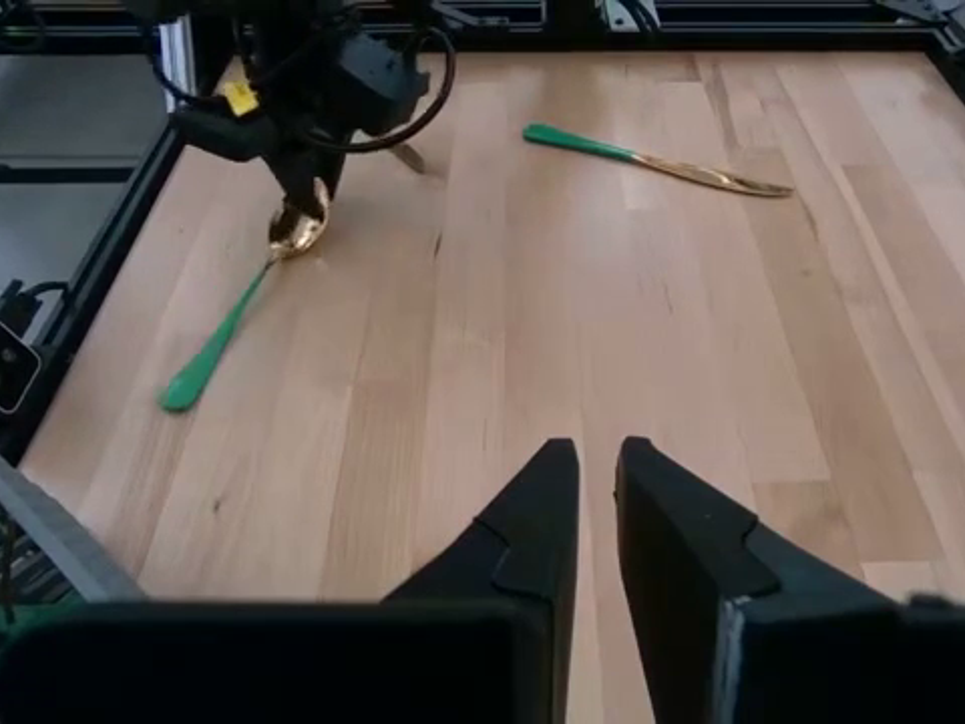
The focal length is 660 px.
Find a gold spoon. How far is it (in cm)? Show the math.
Pixel: (294, 230)
Opposite edges: (161, 405), (324, 190)
Size in pixels = √((324 - 161)² + (405 - 190)²) = 270 px
True size ≈ 17.8 cm
Depth = focal length · true size / size in pixels = 660 · 17.8 / 270 = 43.5 cm
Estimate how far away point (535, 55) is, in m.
0.656
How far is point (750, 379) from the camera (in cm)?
41.2
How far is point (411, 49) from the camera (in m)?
0.422
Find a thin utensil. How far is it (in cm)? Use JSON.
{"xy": [541, 133], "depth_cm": 56.8}
